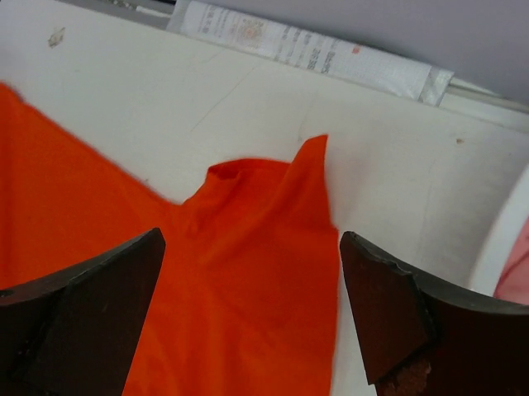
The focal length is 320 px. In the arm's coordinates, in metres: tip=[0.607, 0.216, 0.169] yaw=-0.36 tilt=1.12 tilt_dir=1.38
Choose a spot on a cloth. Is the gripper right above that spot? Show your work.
Cloth: pixel (513, 285)
Where the gripper would land: (311, 254)
Offset right in the picture ≈ 0.125 m
Offset up in the picture ≈ -0.021 m
Picture right, in the arm's axes = (cos(yaw), sin(yaw)) = (cos(-0.36), sin(-0.36)) = (0.936, -0.352)
Picture up, in the arm's axes = (-sin(yaw), cos(yaw)) = (0.352, 0.936)
Move = offset right × picture right + offset up × picture up = 0.125 × (0.936, -0.352) + (-0.021) × (0.352, 0.936) = (0.110, -0.064) m
Goal = tip + move = (0.607, 0.216) + (0.110, -0.064) = (0.717, 0.152) m
Length of the move = √(0.110² + (-0.064)²) = 0.127 m
Lined up (within 0.02 m)? 0.127 ≥ 0.02, so no
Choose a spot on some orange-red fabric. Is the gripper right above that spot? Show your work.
Orange-red fabric: pixel (241, 321)
Where the gripper would land: (311, 254)
Offset right in the picture ≈ -0.065 m
Offset up in the picture ≈ -0.060 m
Picture right, in the arm's axes = (cos(yaw), sin(yaw)) = (cos(-0.36), sin(-0.36)) = (0.936, -0.352)
Picture up, in the arm's axes = (-sin(yaw), cos(yaw)) = (0.352, 0.936)
Move = offset right × picture right + offset up × picture up = -0.065 × (0.936, -0.352) + (-0.060) × (0.352, 0.936) = (-0.082, -0.033) m
Goal = tip + move = (0.607, 0.216) + (-0.082, -0.033) = (0.525, 0.183) m
Length of the move = √((-0.082)² + (-0.033)²) = 0.088 m
Lined up (within 0.02 m)? 0.088 ≥ 0.02, so no
